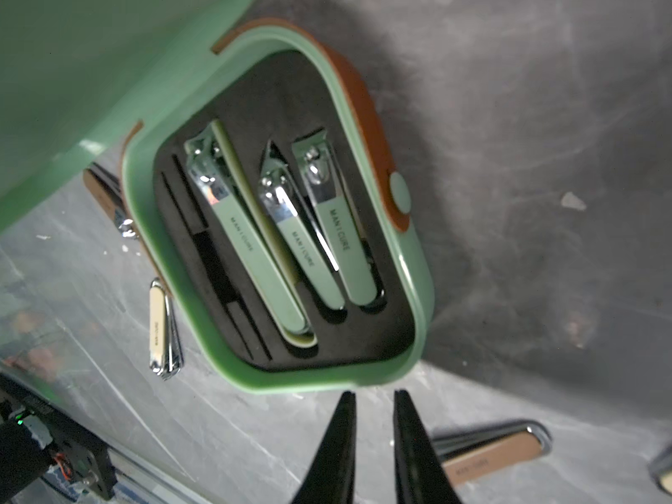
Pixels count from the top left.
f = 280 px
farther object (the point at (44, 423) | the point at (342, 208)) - The point at (44, 423).
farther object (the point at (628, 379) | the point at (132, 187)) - The point at (132, 187).
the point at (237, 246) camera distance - 109 mm.
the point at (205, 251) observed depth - 121 mm.
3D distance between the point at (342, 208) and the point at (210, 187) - 49 mm.
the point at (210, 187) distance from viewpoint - 103 mm.
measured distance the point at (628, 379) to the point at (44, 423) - 461 mm.
